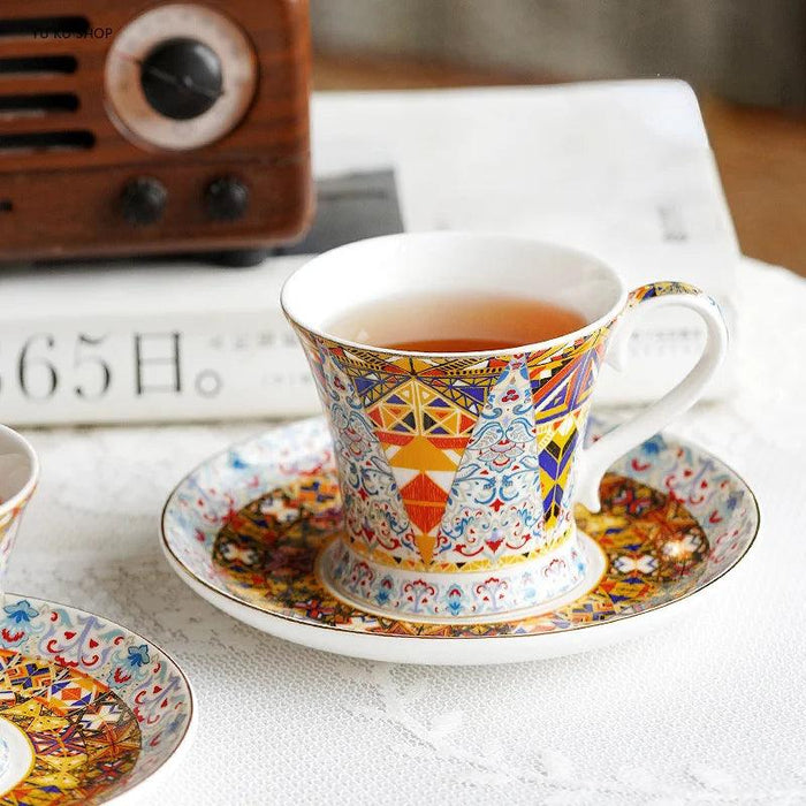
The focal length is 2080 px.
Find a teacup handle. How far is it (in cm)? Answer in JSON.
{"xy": [670, 398], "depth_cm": 52.4}
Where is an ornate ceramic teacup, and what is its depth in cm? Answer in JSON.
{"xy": [472, 426], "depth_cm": 49.2}
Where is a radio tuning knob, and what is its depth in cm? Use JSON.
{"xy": [181, 78], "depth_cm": 60.9}
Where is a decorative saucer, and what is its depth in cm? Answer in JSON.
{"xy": [296, 515], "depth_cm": 56.2}
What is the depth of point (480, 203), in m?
0.695
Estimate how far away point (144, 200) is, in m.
0.628
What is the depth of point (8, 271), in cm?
65.1
